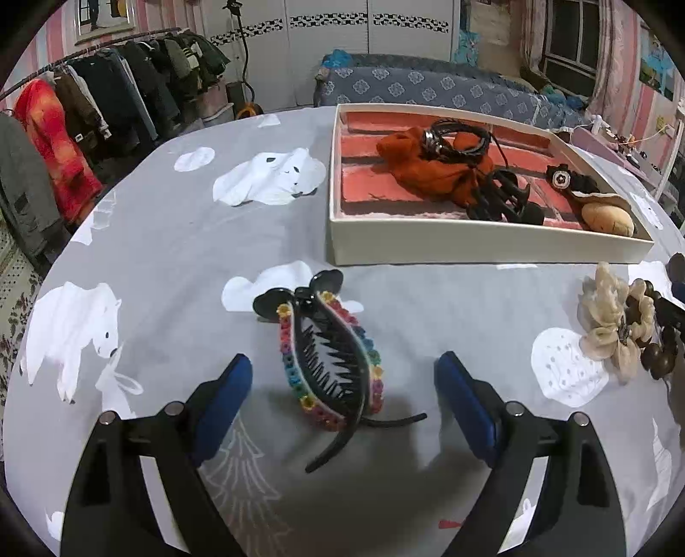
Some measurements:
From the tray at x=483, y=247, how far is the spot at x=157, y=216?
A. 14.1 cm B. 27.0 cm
B
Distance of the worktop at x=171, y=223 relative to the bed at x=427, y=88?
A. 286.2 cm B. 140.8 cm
B
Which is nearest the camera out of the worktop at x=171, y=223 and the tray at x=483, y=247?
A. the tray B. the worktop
A
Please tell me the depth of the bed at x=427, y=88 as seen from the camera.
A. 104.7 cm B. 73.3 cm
A
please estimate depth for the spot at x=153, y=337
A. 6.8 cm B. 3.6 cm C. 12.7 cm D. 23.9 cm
C
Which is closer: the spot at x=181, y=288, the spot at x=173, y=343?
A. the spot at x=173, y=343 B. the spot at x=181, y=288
A
